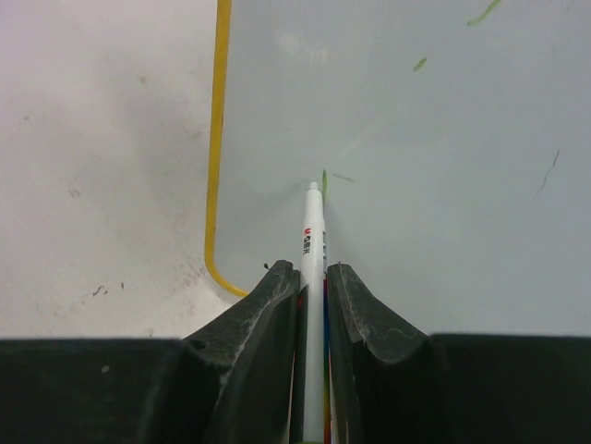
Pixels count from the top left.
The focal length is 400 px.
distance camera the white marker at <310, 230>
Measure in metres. Estimated at 0.165 metres.
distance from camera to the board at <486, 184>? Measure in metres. Somewhere near 0.180 metres.
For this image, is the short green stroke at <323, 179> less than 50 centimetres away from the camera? Yes.
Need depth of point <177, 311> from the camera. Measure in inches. Its depth is about 11.1 inches.
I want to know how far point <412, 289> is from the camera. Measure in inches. Approximately 8.9 inches.
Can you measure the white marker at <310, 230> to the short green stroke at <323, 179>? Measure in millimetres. Best guess: 46 millimetres.
